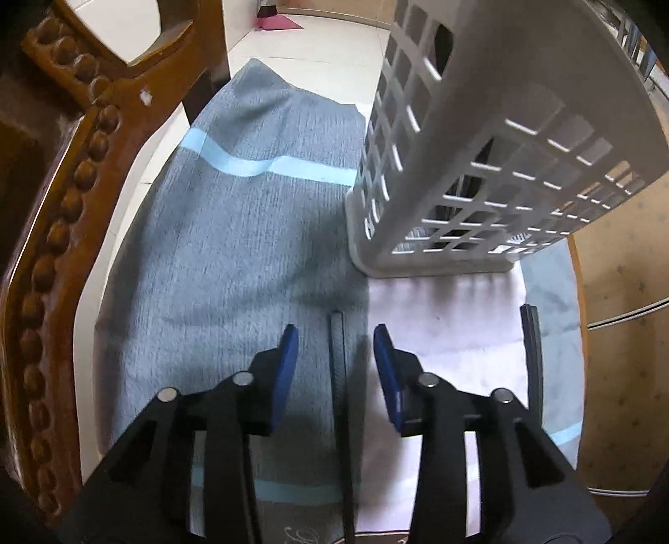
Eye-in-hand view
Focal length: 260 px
What's the range from the camera to the black chopstick seen at (337, 360)? About 5.1 inches from the camera.
Give the depth of the point at (190, 388) relative to the camera. It's about 4.4 inches away.
What's the camera depth reading for the grey cloth seen at (235, 260)? About 5.4 inches from the camera.
Can you tell how far the point at (437, 173) is from the camera? 2.6 inches.
Less than 4.1 inches between the lens and the point at (333, 111)? No.
Ranking the point at (519, 269) and the point at (501, 403) by distance from the camera, which comes out farther? The farther one is the point at (519, 269).
